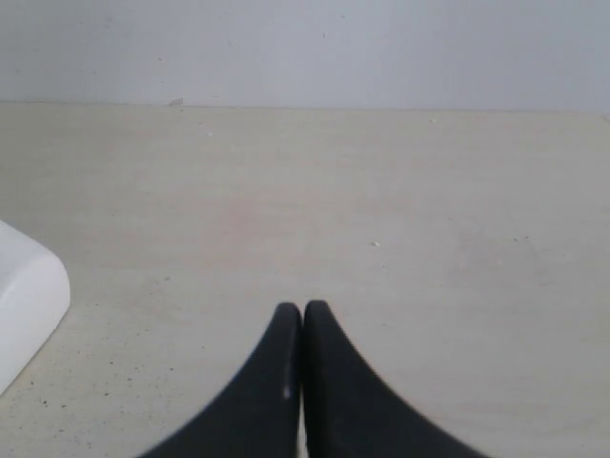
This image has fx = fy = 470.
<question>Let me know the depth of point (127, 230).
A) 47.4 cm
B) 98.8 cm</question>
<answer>A)</answer>
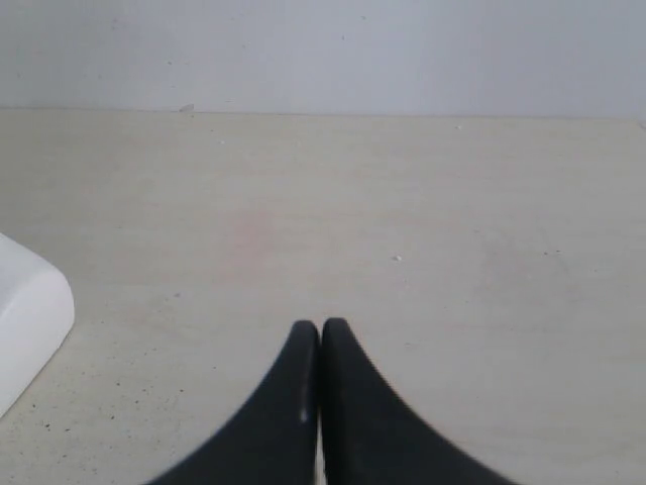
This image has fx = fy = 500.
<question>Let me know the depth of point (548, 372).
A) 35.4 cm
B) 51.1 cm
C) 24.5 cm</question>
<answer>A)</answer>
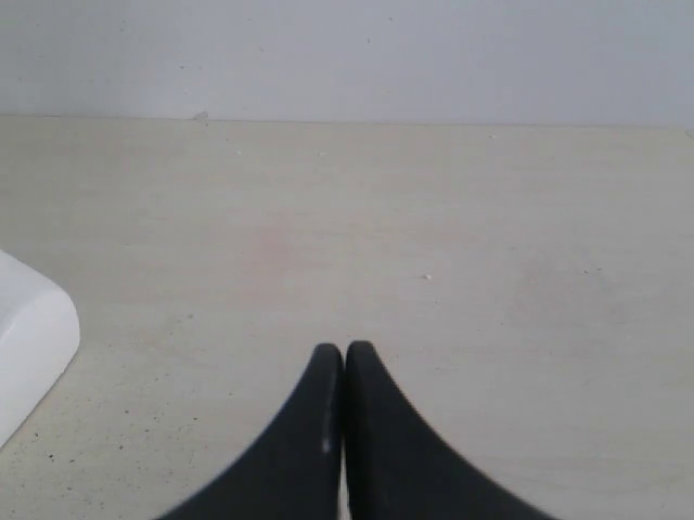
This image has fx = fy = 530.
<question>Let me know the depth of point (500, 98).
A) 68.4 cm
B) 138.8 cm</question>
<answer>A)</answer>
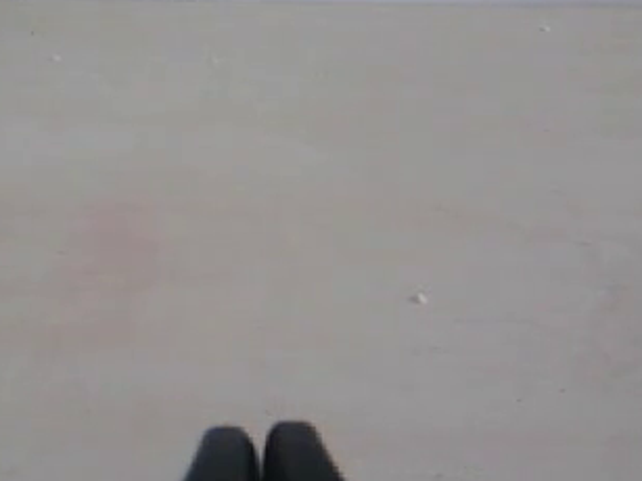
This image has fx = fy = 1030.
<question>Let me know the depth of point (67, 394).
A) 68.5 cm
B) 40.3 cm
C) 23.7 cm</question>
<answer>B)</answer>
